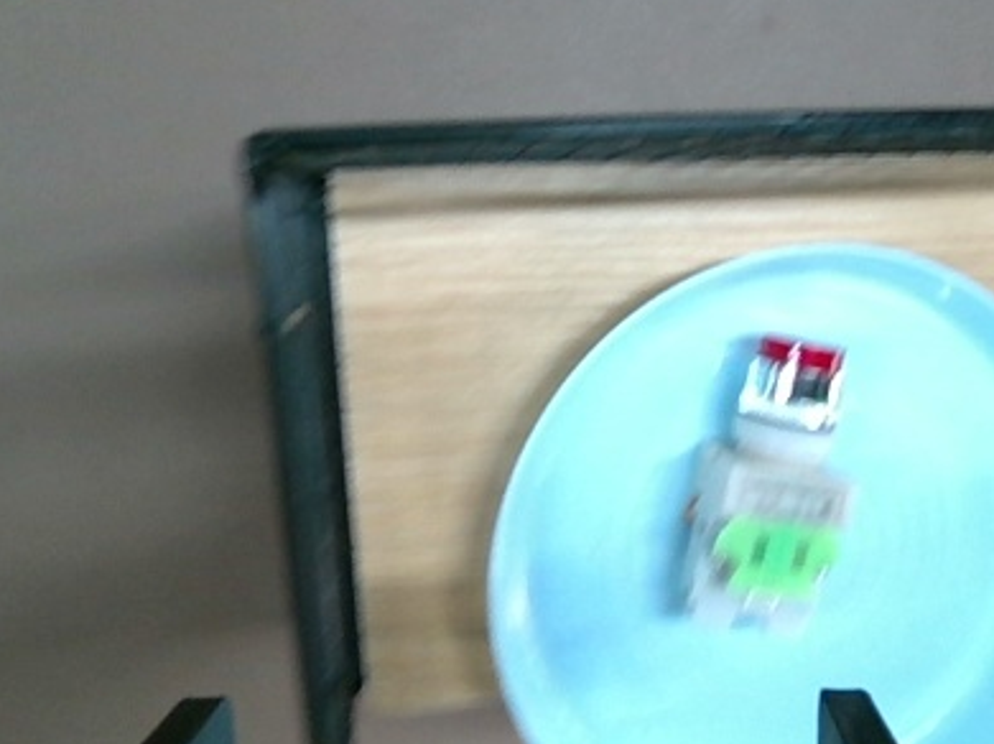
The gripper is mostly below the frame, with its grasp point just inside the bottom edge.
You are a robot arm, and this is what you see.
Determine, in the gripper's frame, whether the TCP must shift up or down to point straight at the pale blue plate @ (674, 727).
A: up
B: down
B: down

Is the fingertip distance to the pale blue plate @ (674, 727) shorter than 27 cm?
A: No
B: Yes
B: Yes

